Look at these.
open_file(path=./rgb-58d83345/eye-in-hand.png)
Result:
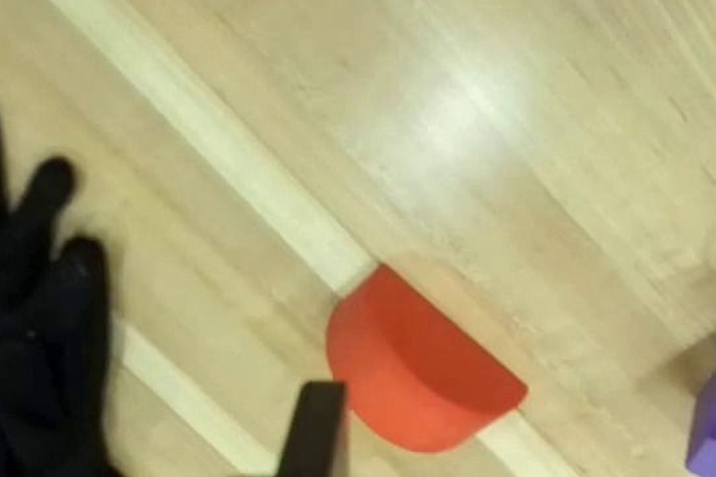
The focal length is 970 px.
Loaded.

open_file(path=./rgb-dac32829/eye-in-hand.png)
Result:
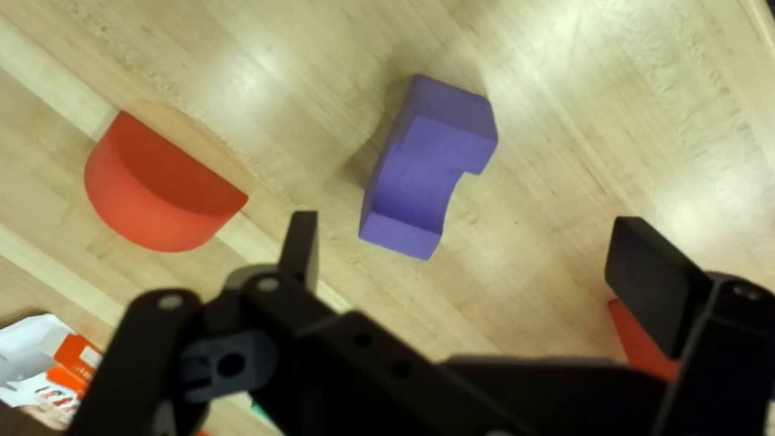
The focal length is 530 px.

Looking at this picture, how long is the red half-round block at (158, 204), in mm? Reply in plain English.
The physical length of the red half-round block at (158, 204) comes to roughly 74 millimetres.
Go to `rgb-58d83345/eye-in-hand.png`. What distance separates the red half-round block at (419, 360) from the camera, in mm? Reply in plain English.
The depth of the red half-round block at (419, 360) is 361 millimetres.
